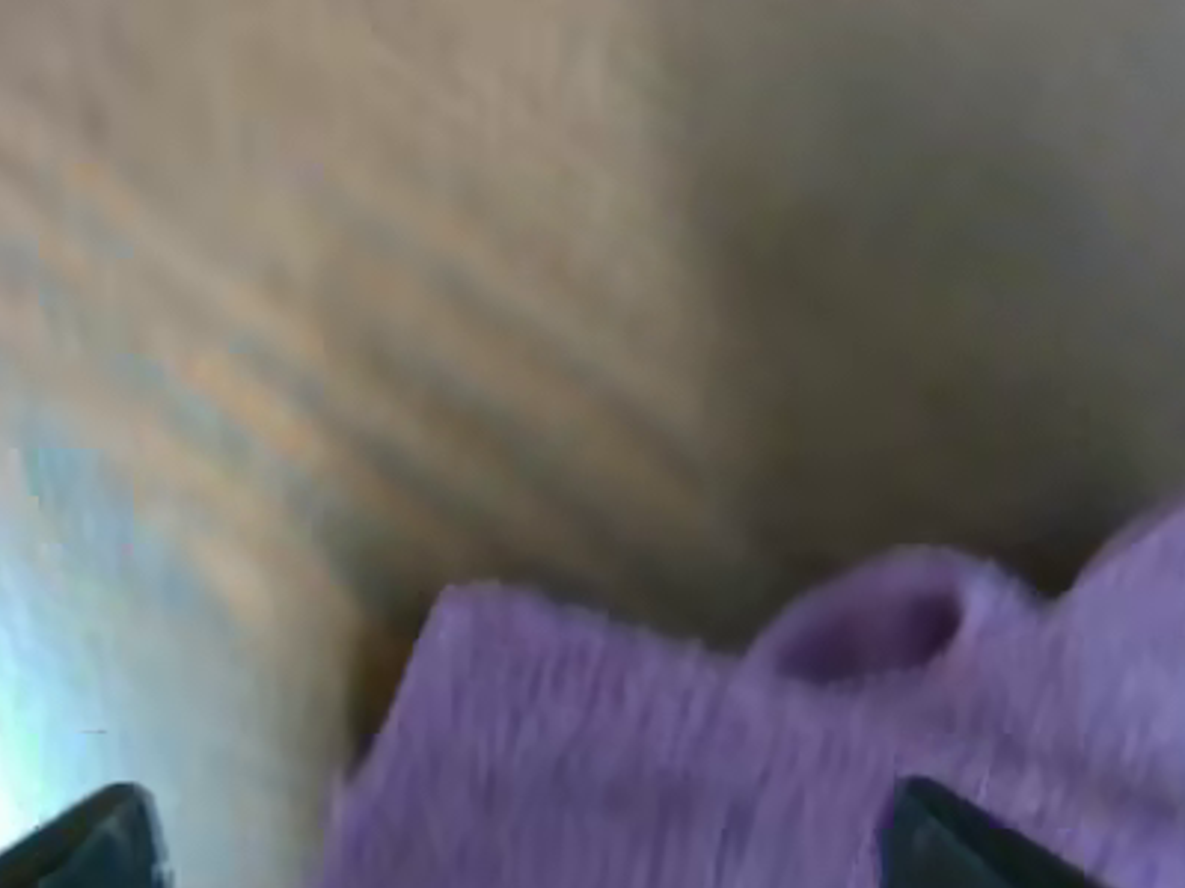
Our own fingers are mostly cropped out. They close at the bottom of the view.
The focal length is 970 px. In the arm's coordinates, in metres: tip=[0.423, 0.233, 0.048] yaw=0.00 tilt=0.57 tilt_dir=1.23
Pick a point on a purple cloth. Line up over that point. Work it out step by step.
Purple cloth: pixel (604, 874)
Where the gripper would land: (457, 801)
Error right in the picture ≈ 0.018 m
Error up in the picture ≈ -0.008 m
Picture right, in the arm's axes = (cos(yaw), sin(yaw)) = (cos(0.00), sin(0.00)) = (1.000, 0.000)
Picture up, in the arm's axes = (-sin(yaw), cos(yaw)) = (0.000, 1.000)
Move = error right × picture right + error up × picture up = 0.018 × (1.000, 0.000) + (-0.008) × (0.000, 1.000) = (0.018, -0.008) m
New position = tip + move = (0.423, 0.233) + (0.018, -0.008) = (0.441, 0.225) m
Distance to move = √(0.018² + (-0.008)²) = 0.01970 m
Lined up before moving (within 0.02 m)? 0.01970 < 0.02, so yes
